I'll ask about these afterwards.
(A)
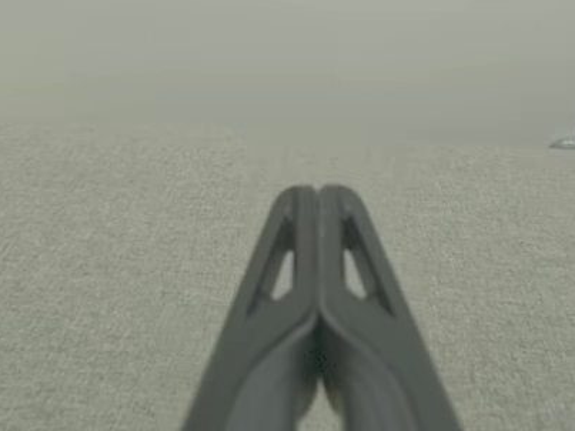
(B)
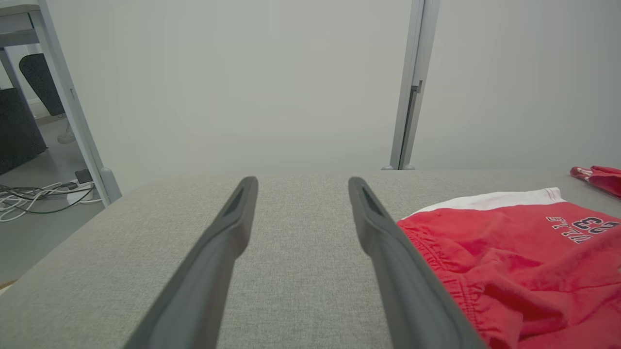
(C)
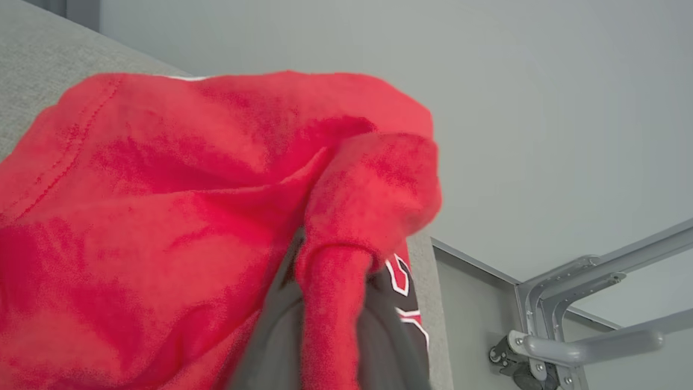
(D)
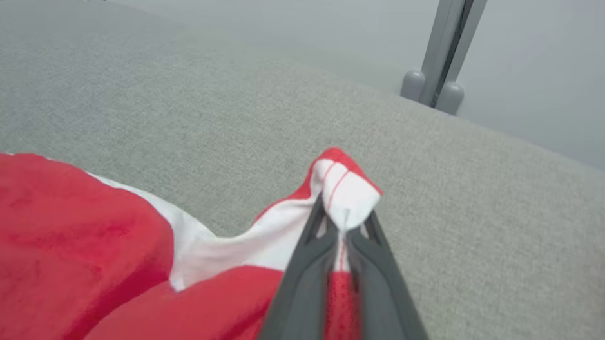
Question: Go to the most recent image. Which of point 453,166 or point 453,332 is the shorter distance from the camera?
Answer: point 453,332

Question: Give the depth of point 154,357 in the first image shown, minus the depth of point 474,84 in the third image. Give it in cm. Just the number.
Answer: -26.1

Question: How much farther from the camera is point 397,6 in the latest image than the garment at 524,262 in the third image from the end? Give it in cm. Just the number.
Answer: 30.2

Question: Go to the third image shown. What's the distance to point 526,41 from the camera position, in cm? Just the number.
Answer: 48.8

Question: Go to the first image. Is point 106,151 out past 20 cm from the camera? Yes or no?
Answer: Yes

